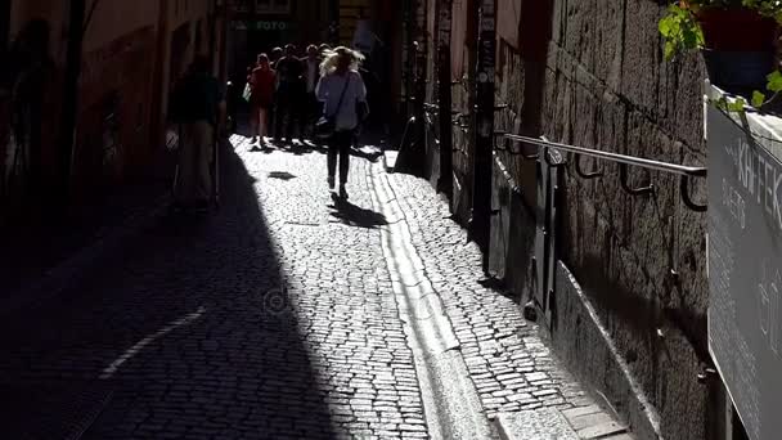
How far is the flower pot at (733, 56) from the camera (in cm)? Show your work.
Endpoints: (737, 5), (737, 94)
Actual size ≈ 30.4 cm
Apparent size = 94 − 5 = 89 px
Focal length ≈ 1520 px
Depth = focal length × actual size / apparent size = 1520 × 30.4 / 89 = 519.2 cm
